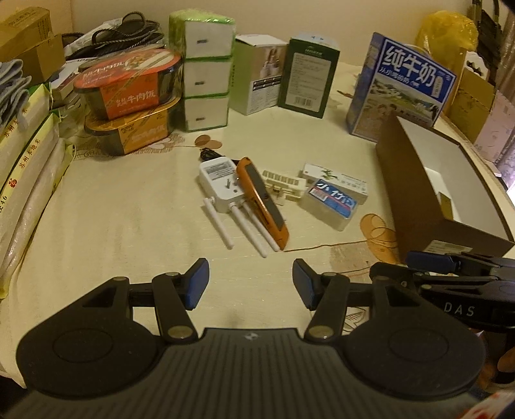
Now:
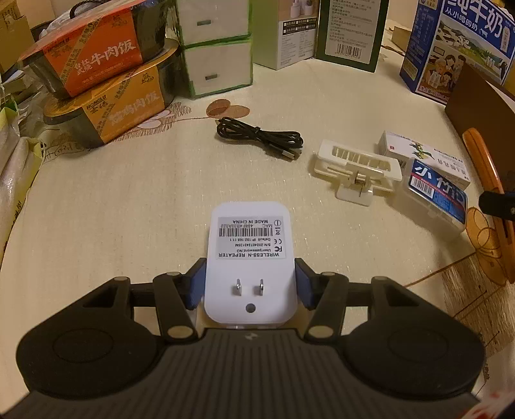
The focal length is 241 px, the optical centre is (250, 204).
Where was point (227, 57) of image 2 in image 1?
[212, 107]
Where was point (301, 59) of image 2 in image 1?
[266, 107]
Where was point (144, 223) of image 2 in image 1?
[153, 203]
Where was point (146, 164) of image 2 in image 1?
[155, 171]
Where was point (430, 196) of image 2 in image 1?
[323, 199]
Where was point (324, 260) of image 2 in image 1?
[251, 229]
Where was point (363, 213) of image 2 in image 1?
[280, 209]
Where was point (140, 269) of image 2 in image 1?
[150, 226]
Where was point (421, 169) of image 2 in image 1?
[322, 185]
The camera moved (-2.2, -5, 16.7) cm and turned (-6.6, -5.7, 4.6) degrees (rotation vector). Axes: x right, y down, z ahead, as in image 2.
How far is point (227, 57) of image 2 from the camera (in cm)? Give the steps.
Same point in image 1: (212, 107)
Lens distortion: too large to triangulate
Estimated depth ≈ 28.7 cm
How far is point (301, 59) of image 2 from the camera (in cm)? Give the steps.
Same point in image 1: (266, 107)
Lens distortion: too large to triangulate
Estimated depth ≈ 39.8 cm
